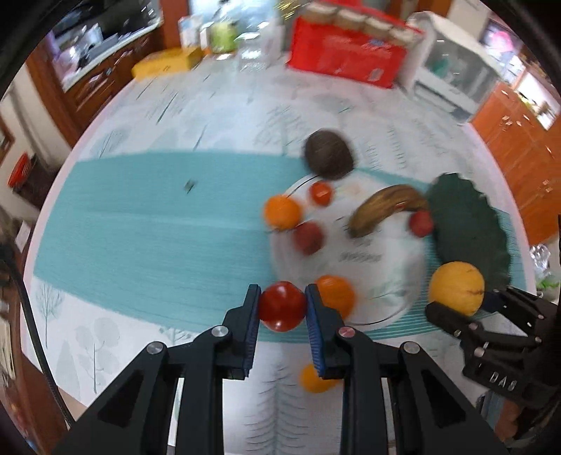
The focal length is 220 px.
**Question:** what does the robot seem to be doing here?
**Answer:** it seems to be picking up and moving fruit and veg on a table.

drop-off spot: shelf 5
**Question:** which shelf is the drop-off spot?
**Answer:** the drop-off spot is shelf 5.

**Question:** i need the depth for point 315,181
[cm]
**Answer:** 26.2 centimetres.

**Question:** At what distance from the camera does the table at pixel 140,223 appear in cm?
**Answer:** 21.8 centimetres from the camera.

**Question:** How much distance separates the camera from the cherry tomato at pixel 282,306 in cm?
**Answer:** Estimated at 11.3 centimetres.

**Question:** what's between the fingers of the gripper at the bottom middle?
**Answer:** a small round red thing that looks like a tomato.

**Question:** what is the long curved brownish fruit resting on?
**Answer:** the white plate

